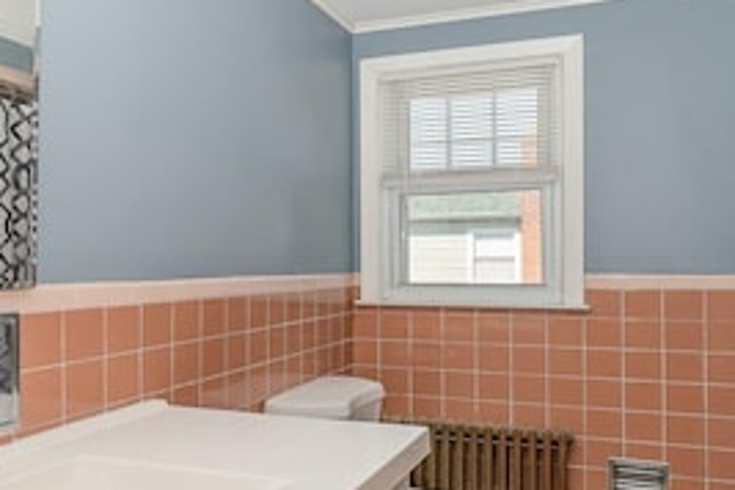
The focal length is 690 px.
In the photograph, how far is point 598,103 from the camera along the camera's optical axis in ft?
8.25

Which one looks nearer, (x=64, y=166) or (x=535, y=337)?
(x=64, y=166)

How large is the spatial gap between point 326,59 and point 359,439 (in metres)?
1.69

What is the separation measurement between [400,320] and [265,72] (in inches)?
42.8

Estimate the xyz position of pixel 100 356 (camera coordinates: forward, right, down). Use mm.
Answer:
(1395, -566, 236)

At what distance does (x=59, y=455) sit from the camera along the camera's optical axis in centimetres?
116

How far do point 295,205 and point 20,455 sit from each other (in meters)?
1.32

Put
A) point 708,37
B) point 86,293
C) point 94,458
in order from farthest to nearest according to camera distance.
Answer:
point 708,37, point 86,293, point 94,458

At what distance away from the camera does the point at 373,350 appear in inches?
106

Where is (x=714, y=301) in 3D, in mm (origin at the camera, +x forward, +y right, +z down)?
(2359, 1130, 192)

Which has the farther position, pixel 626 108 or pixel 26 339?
pixel 626 108

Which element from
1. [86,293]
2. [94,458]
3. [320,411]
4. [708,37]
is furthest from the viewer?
[708,37]

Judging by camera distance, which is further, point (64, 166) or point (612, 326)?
point (612, 326)

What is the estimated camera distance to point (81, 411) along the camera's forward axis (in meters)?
1.33

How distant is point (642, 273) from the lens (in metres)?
2.45

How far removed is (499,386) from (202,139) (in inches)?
56.7

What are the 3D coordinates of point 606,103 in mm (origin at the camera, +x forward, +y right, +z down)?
(2504, 825, -492)

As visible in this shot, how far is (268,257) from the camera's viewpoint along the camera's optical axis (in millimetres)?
2122

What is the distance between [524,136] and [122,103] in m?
1.60

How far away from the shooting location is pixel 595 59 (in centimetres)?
252

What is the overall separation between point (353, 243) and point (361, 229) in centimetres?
7

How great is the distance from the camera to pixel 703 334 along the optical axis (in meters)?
2.36

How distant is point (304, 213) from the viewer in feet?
7.79
